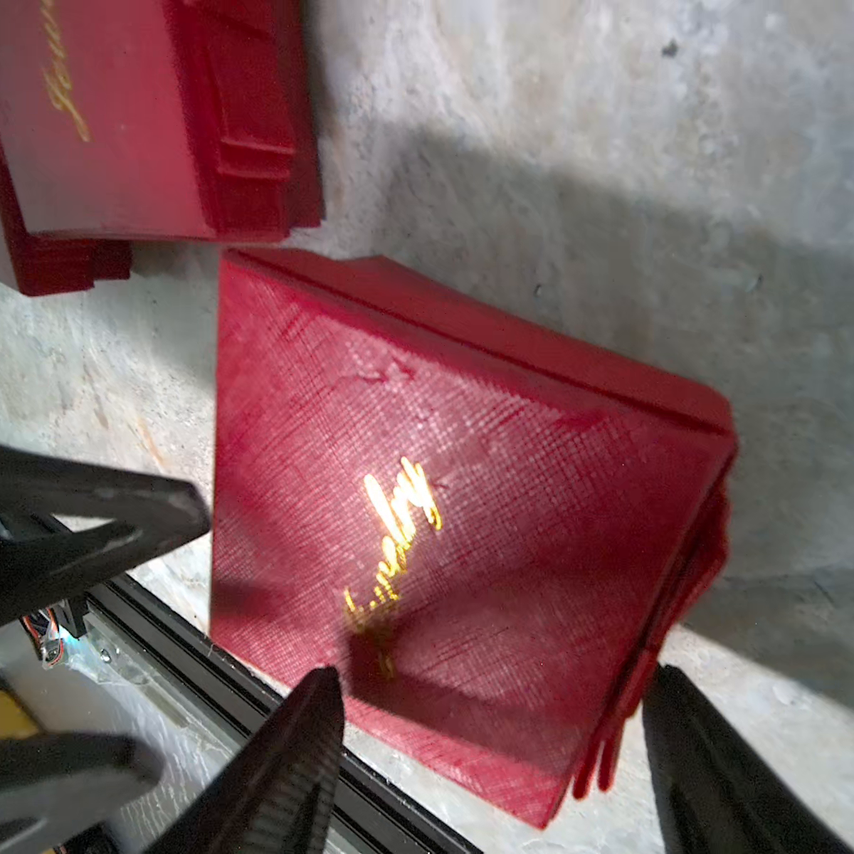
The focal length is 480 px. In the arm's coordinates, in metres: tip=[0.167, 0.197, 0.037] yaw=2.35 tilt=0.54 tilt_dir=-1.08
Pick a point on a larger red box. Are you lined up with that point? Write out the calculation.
Larger red box: at (472, 496)
Where the gripper would land: (486, 696)
Gap right in the image ~ -0.002 m
Gap up in the image ~ 0.041 m
Image right, in the arm's axes = (cos(yaw), sin(yaw)) = (cos(2.35), sin(2.35)) = (-0.703, 0.711)
Image up, in the arm's axes = (-sin(yaw), cos(yaw)) = (-0.711, -0.703)
Move = gap right * image right + gap up * image up = -0.002 * (-0.703, 0.711) + 0.041 * (-0.711, -0.703) = (-0.028, -0.030) m
Goal = tip + move = (0.167, 0.197) + (-0.028, -0.030) = (0.139, 0.167) m
Distance to move = sqrt((-0.028)**2 + (-0.030)**2) = 0.041 m
Lined up (within 0.02 m)? 0.041 >= 0.02, so no
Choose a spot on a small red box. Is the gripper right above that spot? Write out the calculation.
Small red box: at (150, 99)
Where the gripper would land: (486, 696)
Gap right in the image ~ -0.076 m
Gap up in the image ~ 0.105 m
Image right, in the arm's axes = (cos(yaw), sin(yaw)) = (cos(2.35), sin(2.35)) = (-0.703, 0.711)
Image up, in the arm's axes = (-sin(yaw), cos(yaw)) = (-0.711, -0.703)
Move = gap right * image right + gap up * image up = -0.076 * (-0.703, 0.711) + 0.105 * (-0.711, -0.703) = (-0.021, -0.128) m
Goal = tip + move = (0.167, 0.197) + (-0.021, -0.128) = (0.146, 0.069) m
Distance to move = sqrt((-0.021)**2 + (-0.128)**2) = 0.130 m
Lined up (within 0.02 m)? 0.130 >= 0.02, so no
